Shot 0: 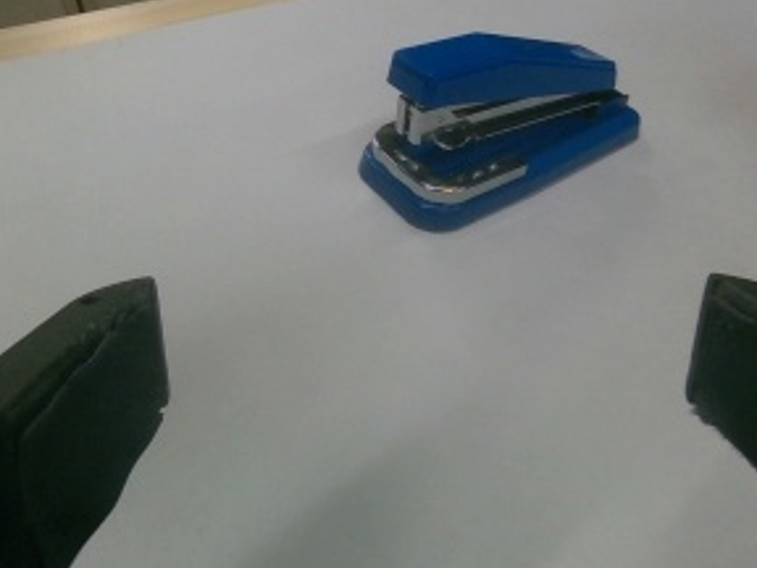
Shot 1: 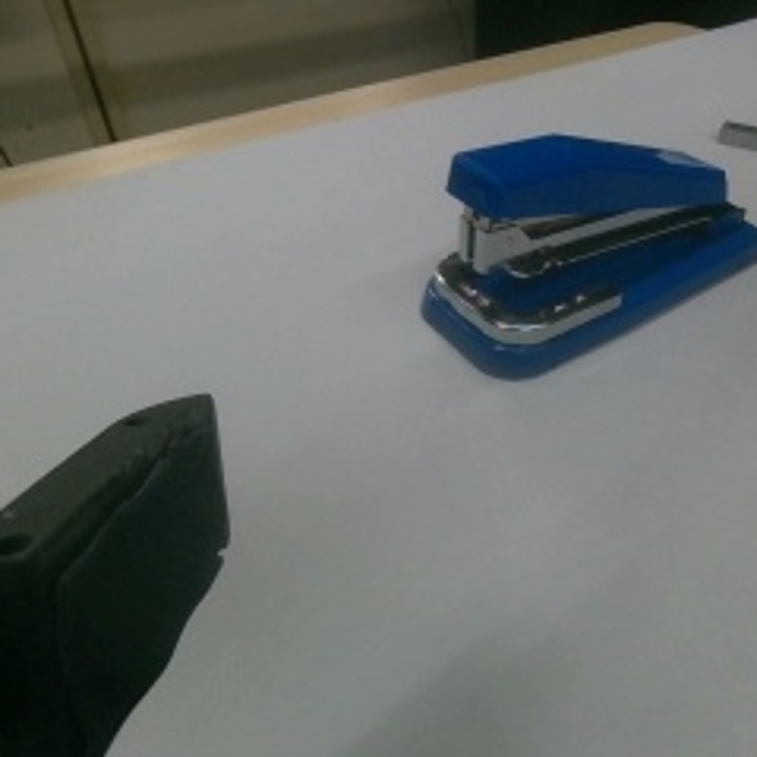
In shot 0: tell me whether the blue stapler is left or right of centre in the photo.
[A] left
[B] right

B

